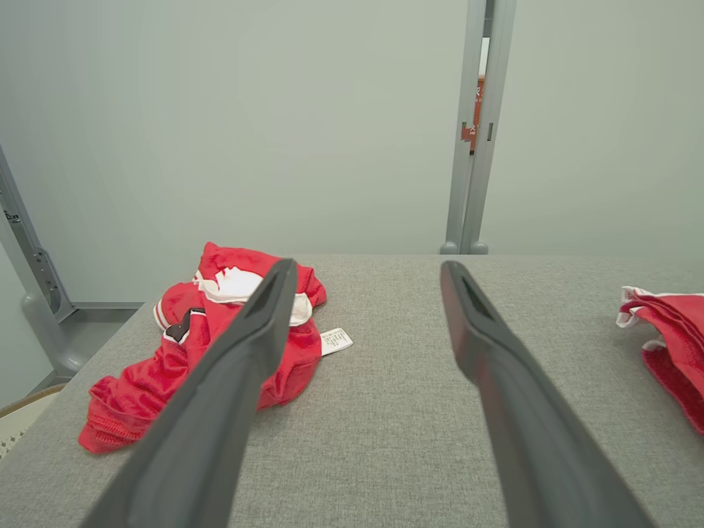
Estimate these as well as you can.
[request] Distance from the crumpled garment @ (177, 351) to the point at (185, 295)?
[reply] 0.074 m
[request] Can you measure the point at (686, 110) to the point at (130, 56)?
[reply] 1.068 m
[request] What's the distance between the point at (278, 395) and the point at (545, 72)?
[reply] 0.714 m
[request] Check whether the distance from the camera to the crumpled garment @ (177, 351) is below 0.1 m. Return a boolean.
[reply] false
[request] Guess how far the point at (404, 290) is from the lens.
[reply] 0.404 m
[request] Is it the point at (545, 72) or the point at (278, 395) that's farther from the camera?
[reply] the point at (545, 72)
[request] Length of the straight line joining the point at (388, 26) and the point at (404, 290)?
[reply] 0.495 m
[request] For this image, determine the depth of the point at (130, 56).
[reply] 0.644 m
